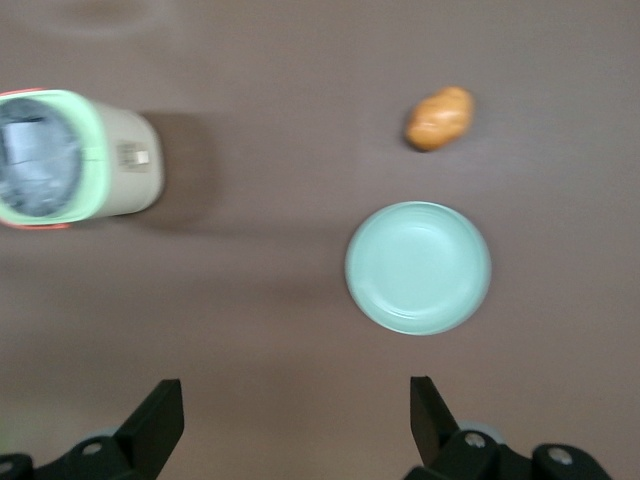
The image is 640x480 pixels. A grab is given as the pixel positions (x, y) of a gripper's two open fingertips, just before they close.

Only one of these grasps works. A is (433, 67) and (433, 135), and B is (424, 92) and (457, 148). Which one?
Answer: B

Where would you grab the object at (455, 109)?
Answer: [[423, 94], [453, 149]]

